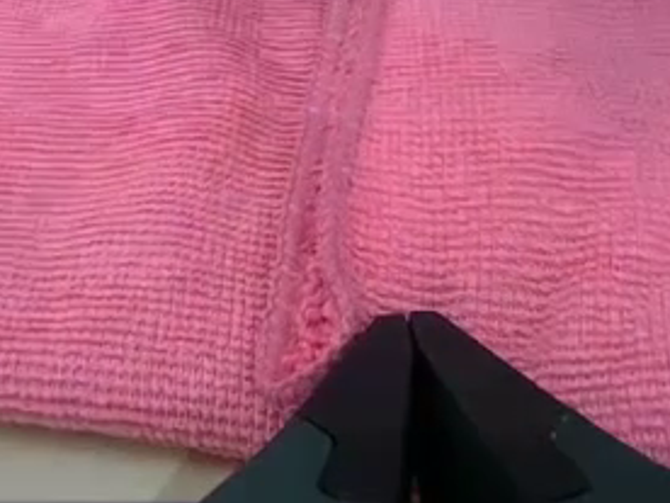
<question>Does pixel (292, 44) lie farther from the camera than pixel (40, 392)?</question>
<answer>yes</answer>
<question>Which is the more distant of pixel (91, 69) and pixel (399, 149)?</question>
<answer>pixel (91, 69)</answer>
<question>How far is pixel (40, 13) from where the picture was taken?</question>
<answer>16.1 centimeters</answer>
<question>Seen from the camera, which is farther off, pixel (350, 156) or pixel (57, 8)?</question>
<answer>pixel (57, 8)</answer>
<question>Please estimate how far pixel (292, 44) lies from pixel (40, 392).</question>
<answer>7.6 centimeters</answer>
